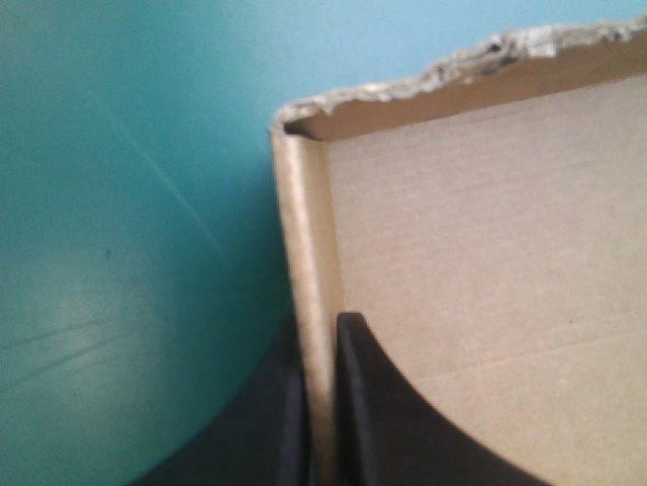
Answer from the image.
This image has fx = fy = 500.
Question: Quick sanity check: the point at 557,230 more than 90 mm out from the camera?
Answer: Yes

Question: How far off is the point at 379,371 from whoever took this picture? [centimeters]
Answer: The camera is 8.8 cm from the point at 379,371.

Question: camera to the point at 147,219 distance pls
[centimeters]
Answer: The depth is 18.9 cm.

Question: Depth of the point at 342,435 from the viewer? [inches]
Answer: Estimated at 3.8 in.

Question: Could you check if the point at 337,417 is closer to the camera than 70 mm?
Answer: No

